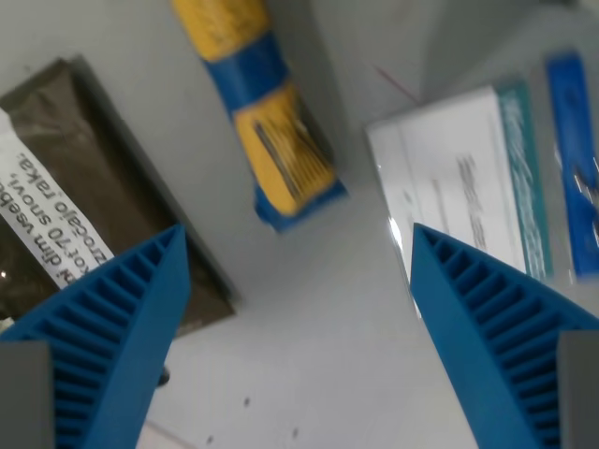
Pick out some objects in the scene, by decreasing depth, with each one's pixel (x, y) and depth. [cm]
- blue plastic object: [565, 74], 25.1 cm
- yellow and blue wrapper: [235, 40], 21.4 cm

